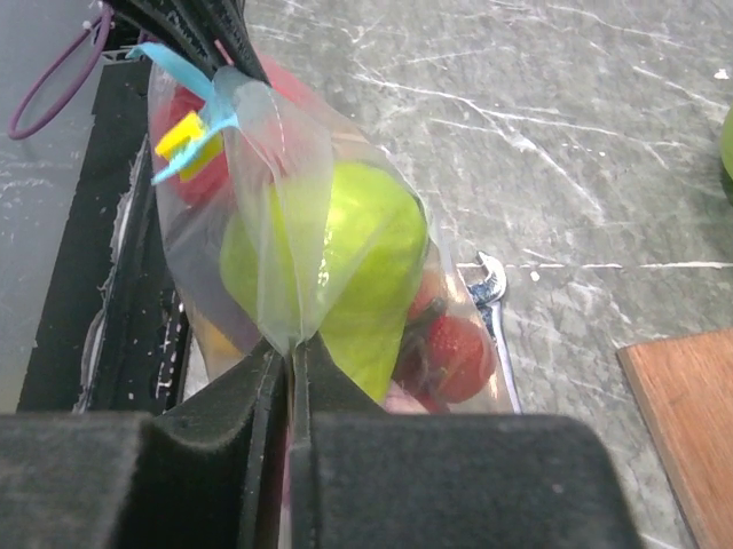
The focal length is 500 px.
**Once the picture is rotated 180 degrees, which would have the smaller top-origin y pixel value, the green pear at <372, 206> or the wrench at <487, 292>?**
the wrench

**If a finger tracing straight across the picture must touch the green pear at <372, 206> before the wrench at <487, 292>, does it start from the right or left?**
left

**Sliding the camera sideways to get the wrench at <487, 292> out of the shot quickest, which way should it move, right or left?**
left

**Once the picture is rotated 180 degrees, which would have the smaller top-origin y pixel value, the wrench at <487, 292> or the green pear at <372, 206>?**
the wrench

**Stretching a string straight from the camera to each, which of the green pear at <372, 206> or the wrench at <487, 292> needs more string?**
the wrench

